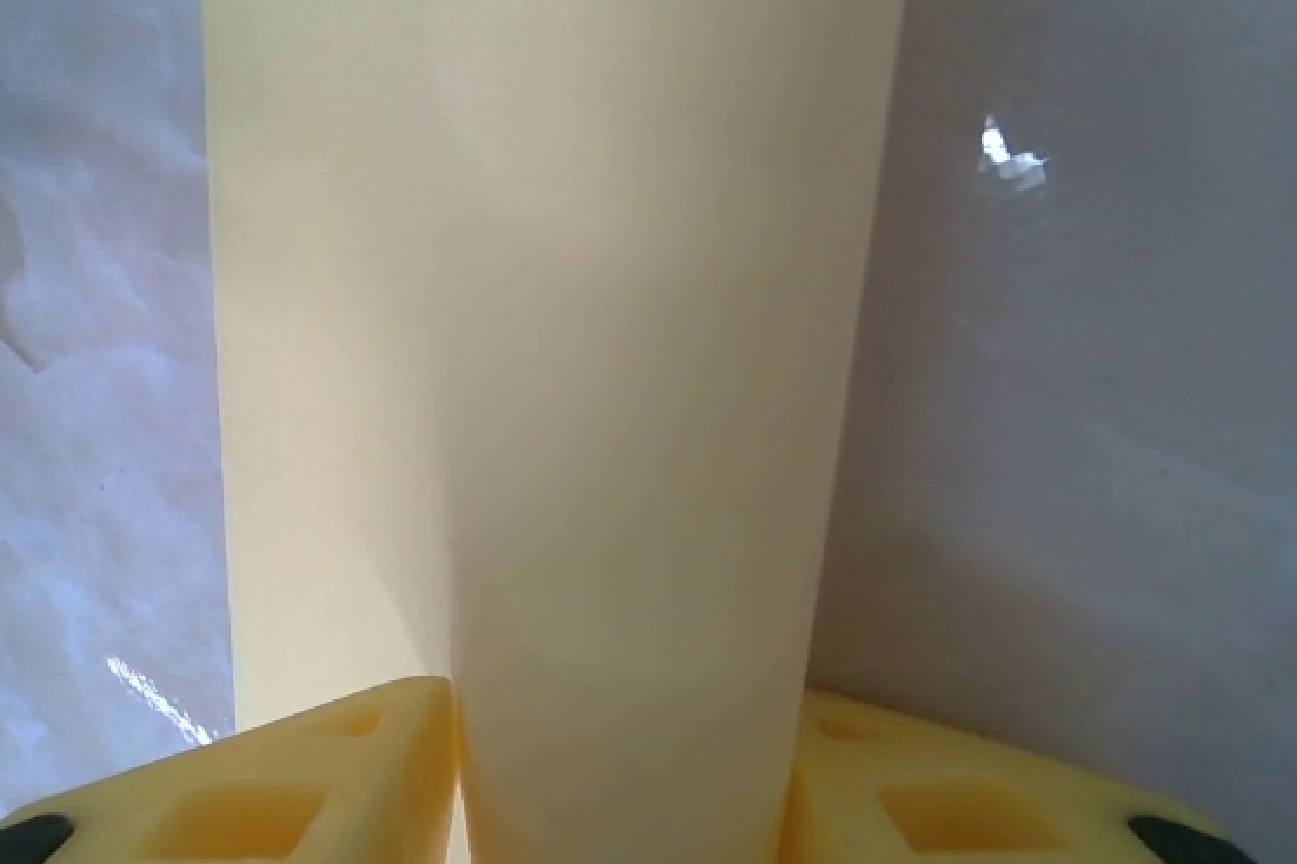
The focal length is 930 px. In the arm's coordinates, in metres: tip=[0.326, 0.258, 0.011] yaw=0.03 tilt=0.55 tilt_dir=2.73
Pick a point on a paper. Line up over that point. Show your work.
Paper: at (589, 158)
Going straight down, the gripper lands at: (604, 719)
Offset right in the picture ≈ 0.007 m
Offset up in the picture ≈ 0.055 m
Picture right, in the arm's axes = (cos(yaw), sin(yaw)) = (cos(0.03), sin(0.03)) = (1.000, 0.030)
Picture up, in the arm's axes = (-sin(yaw), cos(yaw)) = (-0.030, 1.000)
Move = offset right × picture right + offset up × picture up = 0.007 × (1.000, 0.030) + 0.055 × (-0.030, 1.000) = (0.005, 0.055) m
Goal = tip + move = (0.326, 0.258) + (0.005, 0.055) = (0.331, 0.313) m
Length of the move = √(0.005² + 0.055²) = 0.055 m
Lined up already (within 0.02 m)? 0.055 ≥ 0.02, so no
